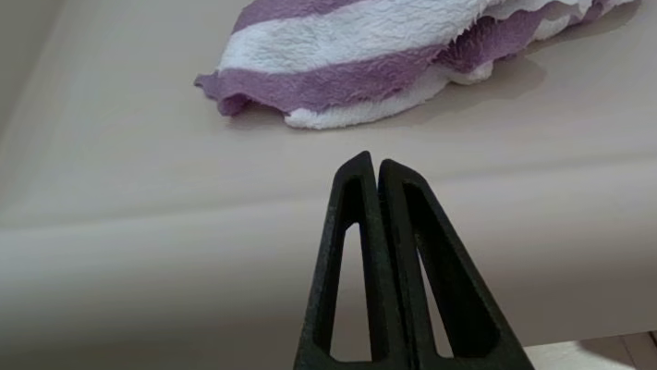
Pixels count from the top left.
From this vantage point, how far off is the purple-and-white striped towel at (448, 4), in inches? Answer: 9 inches
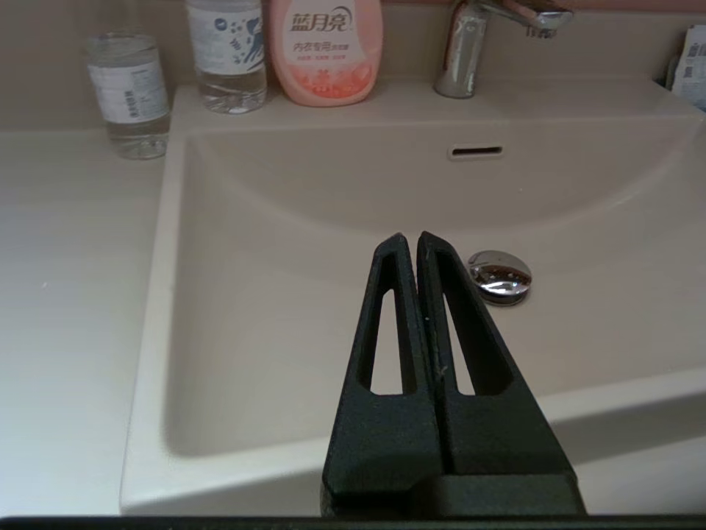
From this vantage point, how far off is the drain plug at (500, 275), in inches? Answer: 18 inches
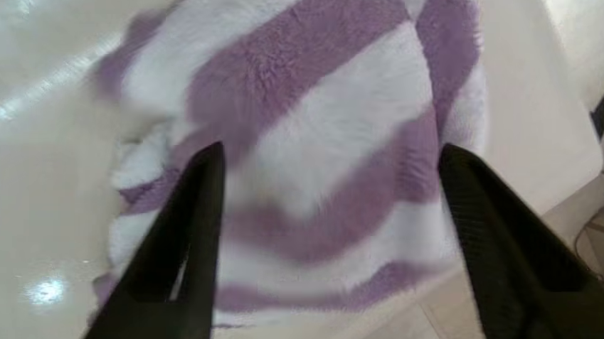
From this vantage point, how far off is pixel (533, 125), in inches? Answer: 10 inches
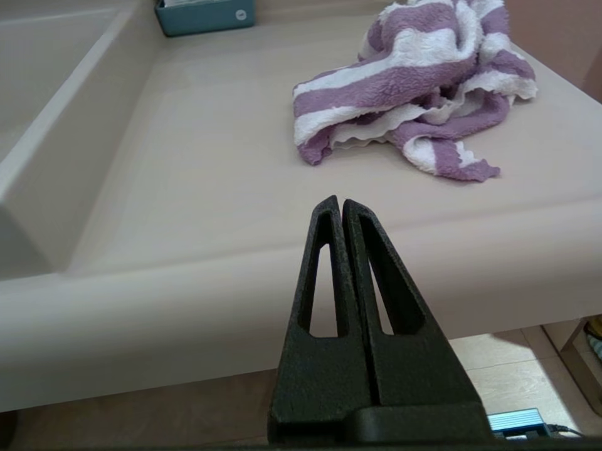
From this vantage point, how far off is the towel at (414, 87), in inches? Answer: 10 inches
